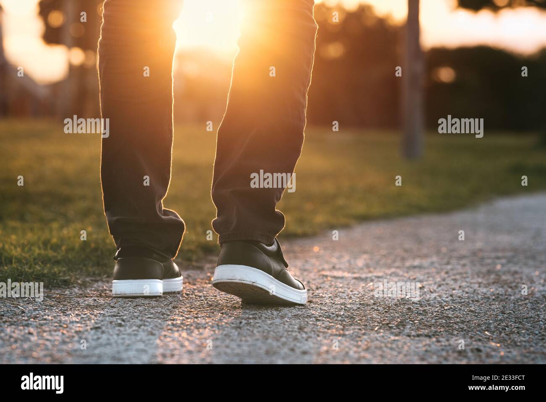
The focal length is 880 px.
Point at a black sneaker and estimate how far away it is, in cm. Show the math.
Pixel: (257, 274)
Endpoints: (218, 258), (306, 295)
Apparent span = sqrt((306 - 218)^2 + (295 - 258)^2) = 95 px
True span: about 16.2 cm
Depth = focal length * true span / apparent span = 880 * 16.2 / 95 = 150.1 cm
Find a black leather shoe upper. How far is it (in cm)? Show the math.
Pixel: (259, 259)
Endpoints: (221, 244), (304, 287)
Apparent span = sqrt((304 - 221)^2 + (287 - 244)^2) = 93 px
True span: about 15.8 cm
Depth = focal length * true span / apparent span = 880 * 15.8 / 93 = 149.5 cm
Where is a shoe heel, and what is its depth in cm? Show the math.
Pixel: (137, 287)
Endpoints: (112, 288), (163, 287)
Apparent span = sqrt((163 - 112)^2 + (288 - 287)^2) = 51 px
True span: about 9.0 cm
Depth = focal length * true span / apparent span = 880 * 9.0 / 51 = 155.3 cm
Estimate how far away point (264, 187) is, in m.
1.494
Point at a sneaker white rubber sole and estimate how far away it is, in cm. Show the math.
Pixel: (256, 286)
Endpoints: (214, 274), (306, 300)
Apparent span = sqrt((306 - 214)^2 + (300 - 274)^2) = 96 px
True span: about 16.1 cm
Depth = focal length * true span / apparent span = 880 * 16.1 / 96 = 147.6 cm
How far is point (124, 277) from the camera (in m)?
1.563
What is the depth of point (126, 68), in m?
1.542
